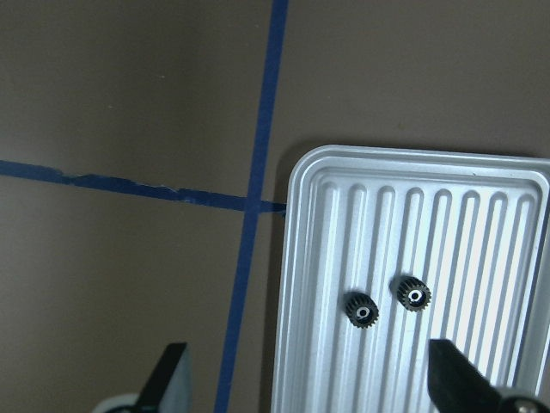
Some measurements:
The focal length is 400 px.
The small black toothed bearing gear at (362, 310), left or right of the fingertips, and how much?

4.9 cm to the right

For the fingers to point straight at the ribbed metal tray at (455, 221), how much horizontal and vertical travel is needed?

11.5 cm to the right, then 3.3 cm up

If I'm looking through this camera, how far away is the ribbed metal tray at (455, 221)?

~28.3 cm

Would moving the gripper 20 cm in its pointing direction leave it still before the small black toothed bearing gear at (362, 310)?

Nope

